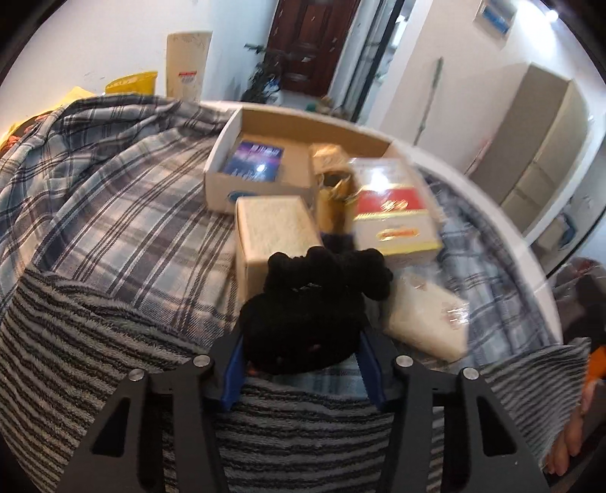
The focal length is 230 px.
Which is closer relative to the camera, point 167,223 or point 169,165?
point 167,223

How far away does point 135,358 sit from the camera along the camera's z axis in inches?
3.09

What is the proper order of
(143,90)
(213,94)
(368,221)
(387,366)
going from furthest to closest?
(213,94)
(143,90)
(368,221)
(387,366)

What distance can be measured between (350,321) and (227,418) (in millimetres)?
67

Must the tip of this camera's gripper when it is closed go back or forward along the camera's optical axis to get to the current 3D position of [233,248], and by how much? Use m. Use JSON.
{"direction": "forward", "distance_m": 0.038}

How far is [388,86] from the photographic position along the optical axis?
120.2 cm

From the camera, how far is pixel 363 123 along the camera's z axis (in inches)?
88.58

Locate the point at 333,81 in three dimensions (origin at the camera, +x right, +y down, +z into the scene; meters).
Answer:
(0.498, -2.886, 3.052)

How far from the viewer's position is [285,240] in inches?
4.85

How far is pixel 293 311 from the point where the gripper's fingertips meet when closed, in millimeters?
35

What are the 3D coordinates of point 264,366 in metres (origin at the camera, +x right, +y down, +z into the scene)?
(-0.018, 0.051, 0.098)

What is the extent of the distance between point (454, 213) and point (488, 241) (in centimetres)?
7.8

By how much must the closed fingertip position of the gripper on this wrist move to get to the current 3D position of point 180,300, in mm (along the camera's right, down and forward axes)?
(-80, -6, 5)

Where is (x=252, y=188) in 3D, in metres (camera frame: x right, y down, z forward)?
(-0.039, -0.052, 0.172)

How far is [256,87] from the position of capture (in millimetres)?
1857

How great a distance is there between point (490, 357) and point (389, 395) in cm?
18.2

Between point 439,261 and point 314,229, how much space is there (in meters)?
0.170

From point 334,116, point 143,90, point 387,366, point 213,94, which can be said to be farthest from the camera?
point 334,116

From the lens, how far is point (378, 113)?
1.369 meters

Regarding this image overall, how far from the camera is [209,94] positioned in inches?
53.70

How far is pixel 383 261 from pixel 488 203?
0.592 metres

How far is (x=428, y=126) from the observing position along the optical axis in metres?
1.261

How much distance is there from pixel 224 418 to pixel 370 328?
7.4cm

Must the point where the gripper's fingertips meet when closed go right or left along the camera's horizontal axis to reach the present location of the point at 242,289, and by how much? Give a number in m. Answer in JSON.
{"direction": "left", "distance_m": 0.036}

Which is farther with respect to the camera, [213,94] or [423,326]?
[213,94]

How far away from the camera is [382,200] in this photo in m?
0.145

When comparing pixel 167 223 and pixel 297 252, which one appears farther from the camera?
pixel 167 223
